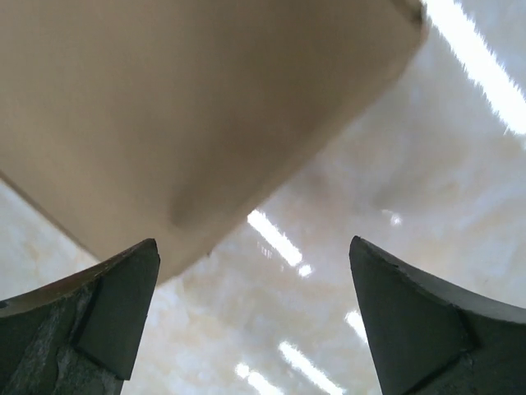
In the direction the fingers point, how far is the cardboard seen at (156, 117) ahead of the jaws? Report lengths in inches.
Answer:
around 2.1 inches
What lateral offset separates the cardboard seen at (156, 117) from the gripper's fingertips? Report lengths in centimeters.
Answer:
left 4.9 centimeters
